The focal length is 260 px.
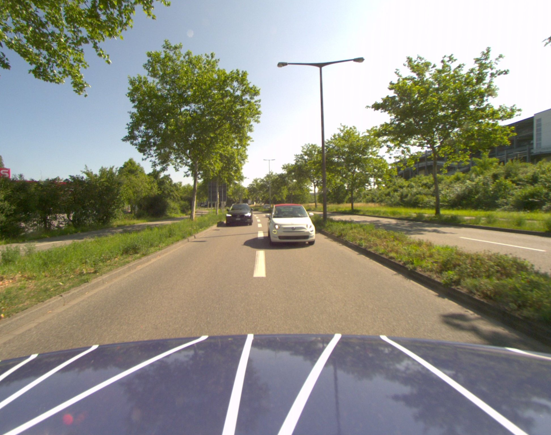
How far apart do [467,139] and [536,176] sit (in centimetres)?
1756

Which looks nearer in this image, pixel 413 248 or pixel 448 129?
pixel 413 248

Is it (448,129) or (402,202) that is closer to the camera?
(448,129)

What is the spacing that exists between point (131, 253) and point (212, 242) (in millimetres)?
4351

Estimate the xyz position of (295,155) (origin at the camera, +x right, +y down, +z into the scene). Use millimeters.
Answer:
(3622, -12375, 51348)

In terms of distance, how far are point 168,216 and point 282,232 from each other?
1009 inches

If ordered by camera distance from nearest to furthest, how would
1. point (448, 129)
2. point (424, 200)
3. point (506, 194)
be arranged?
1. point (448, 129)
2. point (506, 194)
3. point (424, 200)

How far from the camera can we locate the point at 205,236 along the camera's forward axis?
1326 cm

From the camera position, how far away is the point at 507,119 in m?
18.8

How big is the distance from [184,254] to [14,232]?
10324 millimetres

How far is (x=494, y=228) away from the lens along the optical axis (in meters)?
13.5

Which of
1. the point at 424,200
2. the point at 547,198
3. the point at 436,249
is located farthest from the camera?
the point at 424,200

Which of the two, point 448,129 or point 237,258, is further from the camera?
point 448,129

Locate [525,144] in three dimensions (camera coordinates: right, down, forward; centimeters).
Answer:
(6119, -1818, 6979)

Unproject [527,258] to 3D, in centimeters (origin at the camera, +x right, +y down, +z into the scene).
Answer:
(664, 107, 767)

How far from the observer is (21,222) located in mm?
12012

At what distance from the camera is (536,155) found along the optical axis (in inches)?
2533

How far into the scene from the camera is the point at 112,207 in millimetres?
20172

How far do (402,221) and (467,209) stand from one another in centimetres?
1293

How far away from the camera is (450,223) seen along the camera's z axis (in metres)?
16.4

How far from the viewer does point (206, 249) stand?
9.40m

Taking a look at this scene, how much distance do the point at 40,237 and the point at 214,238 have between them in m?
9.03

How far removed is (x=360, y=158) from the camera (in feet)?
109
